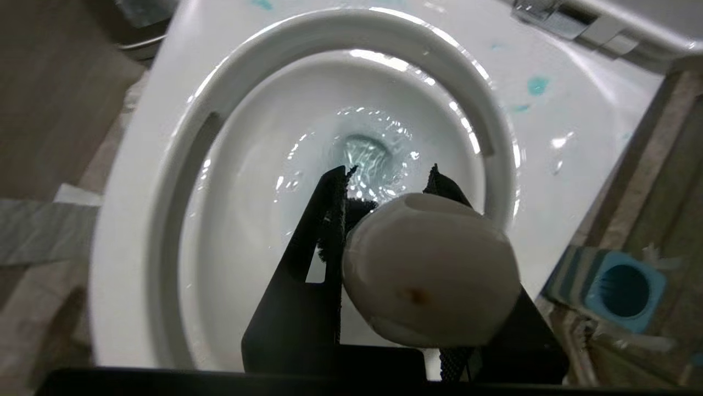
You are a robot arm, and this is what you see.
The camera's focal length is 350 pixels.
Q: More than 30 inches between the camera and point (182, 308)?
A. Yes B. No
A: B.
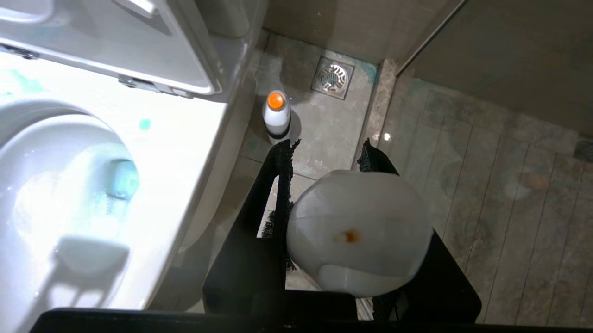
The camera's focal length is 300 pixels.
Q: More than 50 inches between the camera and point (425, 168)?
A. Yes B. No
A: B.
